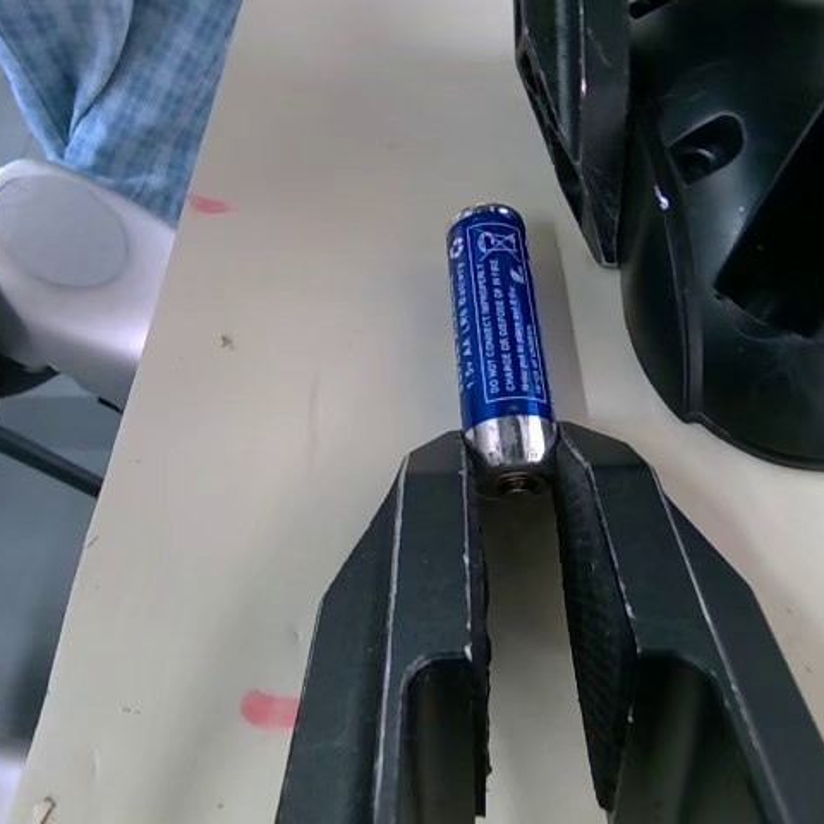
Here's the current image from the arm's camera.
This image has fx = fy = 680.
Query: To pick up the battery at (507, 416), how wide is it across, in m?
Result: about 0.013 m
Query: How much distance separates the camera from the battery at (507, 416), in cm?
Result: about 9.4 cm
